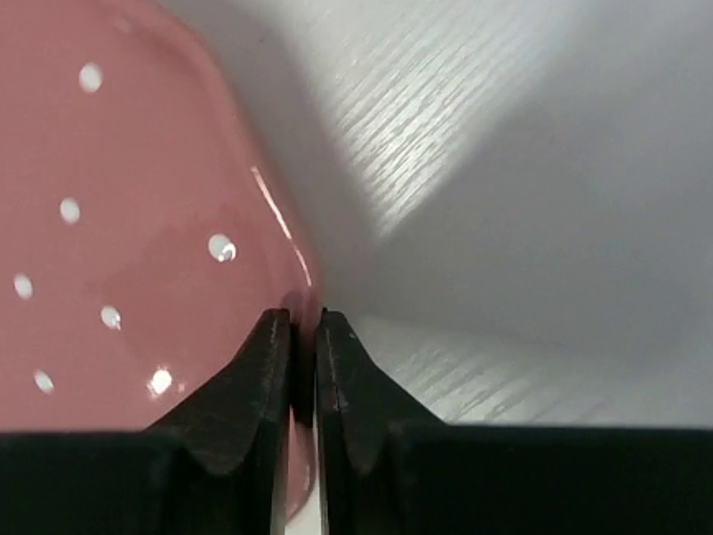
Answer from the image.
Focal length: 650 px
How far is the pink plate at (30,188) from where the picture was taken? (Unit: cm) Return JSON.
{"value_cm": 15.2}
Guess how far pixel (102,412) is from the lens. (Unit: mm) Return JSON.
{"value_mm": 170}
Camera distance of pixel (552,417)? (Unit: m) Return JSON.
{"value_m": 0.150}
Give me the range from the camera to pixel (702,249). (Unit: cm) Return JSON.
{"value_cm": 13.1}
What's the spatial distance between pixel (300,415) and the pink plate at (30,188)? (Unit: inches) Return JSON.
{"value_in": 3.4}
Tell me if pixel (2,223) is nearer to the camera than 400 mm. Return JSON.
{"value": true}
